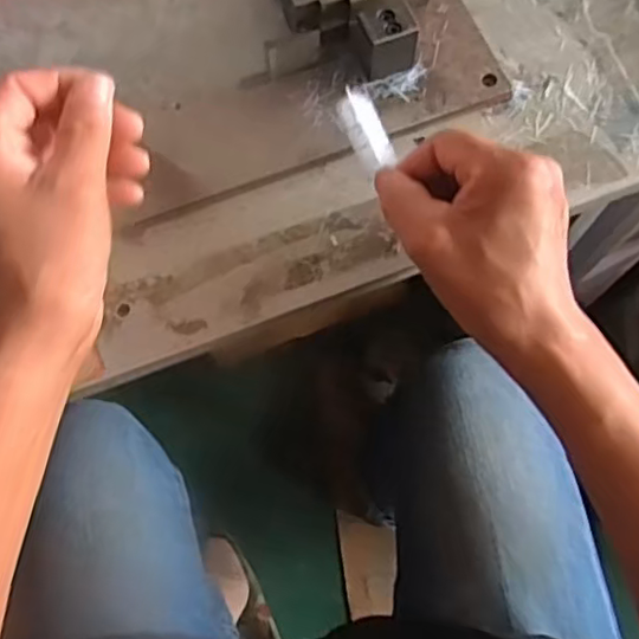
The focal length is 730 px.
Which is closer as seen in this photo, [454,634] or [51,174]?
[51,174]

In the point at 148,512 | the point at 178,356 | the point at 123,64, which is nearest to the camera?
the point at 178,356

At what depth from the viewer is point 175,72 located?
459 millimetres

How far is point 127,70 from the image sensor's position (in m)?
0.46

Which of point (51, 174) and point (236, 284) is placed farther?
point (236, 284)

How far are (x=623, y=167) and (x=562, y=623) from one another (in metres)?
0.29

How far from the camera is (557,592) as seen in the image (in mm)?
495

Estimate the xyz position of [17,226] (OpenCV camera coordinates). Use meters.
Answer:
(-0.129, -0.040, 0.302)

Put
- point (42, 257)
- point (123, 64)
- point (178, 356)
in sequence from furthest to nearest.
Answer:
point (123, 64)
point (178, 356)
point (42, 257)

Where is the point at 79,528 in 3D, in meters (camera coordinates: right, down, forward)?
(-0.161, 0.138, 0.491)

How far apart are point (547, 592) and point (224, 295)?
0.943 feet

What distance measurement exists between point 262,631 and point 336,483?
220mm

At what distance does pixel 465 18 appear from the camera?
0.47m

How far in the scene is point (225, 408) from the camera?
3.549 feet

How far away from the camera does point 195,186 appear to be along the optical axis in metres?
0.44

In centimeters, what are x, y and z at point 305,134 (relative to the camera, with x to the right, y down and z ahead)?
(-0.9, -11.5, 44.2)

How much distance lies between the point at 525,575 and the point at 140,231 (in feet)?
1.09

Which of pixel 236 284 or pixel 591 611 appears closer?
pixel 236 284

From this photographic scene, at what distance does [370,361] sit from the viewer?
1.06 meters

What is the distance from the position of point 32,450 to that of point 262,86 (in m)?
0.26

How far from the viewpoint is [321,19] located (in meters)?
0.45

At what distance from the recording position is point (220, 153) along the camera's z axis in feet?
1.44

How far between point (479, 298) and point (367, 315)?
719mm
